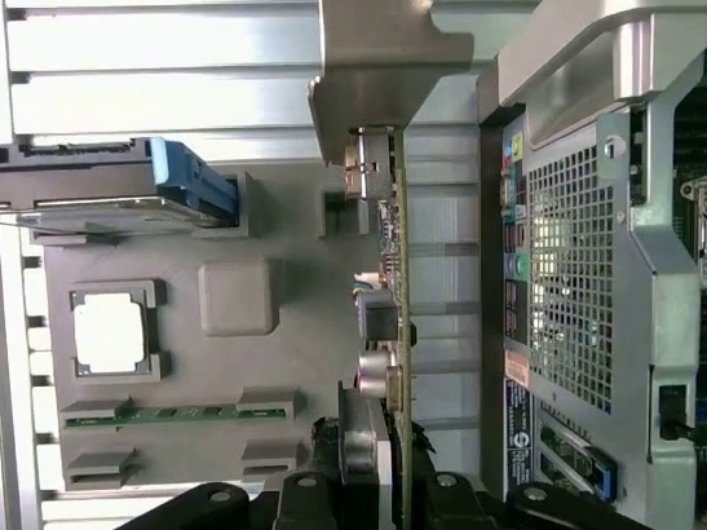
| depth offset pixel (x=308, y=371) relative to pixel (x=390, y=467) | 8.7 inches |
| 3D dist pixel (x=390, y=467) to pixel (x=574, y=10) | 7.3 inches |
| closer to camera (pixel (x=47, y=345) vs pixel (x=574, y=10)) | pixel (x=574, y=10) |
| sensor-to-pixel (x=398, y=438) distance | 4.8 inches |
| lens-to-pixel (x=220, y=154) distance | 13.2 inches |
| depth of pixel (x=109, y=153) | 7.2 inches |
| direct distance pixel (x=308, y=371)–pixel (x=220, y=154) | 6.1 inches |
